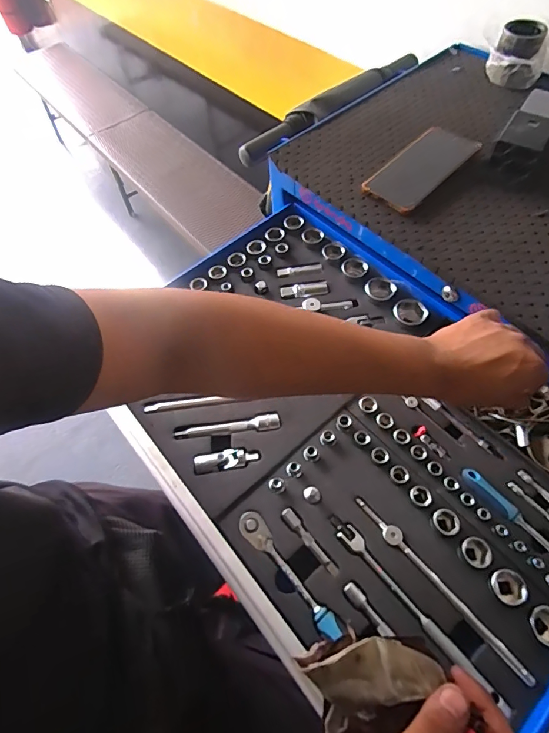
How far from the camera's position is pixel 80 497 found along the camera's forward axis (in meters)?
0.51

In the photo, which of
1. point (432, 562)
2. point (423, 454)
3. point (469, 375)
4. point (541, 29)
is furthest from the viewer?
point (541, 29)

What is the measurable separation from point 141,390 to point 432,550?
1.049 feet

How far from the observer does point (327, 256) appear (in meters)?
0.61

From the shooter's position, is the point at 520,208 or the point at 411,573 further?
the point at 520,208

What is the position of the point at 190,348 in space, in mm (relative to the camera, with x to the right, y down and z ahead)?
(-60, -15, 304)

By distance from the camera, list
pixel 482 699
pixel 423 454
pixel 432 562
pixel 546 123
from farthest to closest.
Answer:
pixel 546 123, pixel 423 454, pixel 432 562, pixel 482 699

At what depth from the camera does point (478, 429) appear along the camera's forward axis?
48.5cm

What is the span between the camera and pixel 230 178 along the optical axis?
142.7cm

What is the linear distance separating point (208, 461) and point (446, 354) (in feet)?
0.90

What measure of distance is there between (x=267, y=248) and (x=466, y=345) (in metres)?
0.33

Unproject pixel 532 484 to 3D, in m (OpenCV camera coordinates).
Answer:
(0.267, 0.119, 0.453)

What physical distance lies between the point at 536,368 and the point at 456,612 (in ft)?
0.76

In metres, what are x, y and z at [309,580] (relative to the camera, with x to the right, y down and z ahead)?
(0.034, 0.203, 0.425)

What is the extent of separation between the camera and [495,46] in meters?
0.63

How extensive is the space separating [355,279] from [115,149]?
137.9 cm

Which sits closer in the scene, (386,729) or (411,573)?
(386,729)

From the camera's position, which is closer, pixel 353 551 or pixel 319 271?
pixel 353 551

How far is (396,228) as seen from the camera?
0.53m

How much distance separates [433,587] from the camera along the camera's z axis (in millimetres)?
413

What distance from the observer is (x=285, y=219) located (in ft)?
2.10

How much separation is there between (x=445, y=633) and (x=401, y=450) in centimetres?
16.4

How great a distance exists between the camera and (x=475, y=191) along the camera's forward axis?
0.55 m
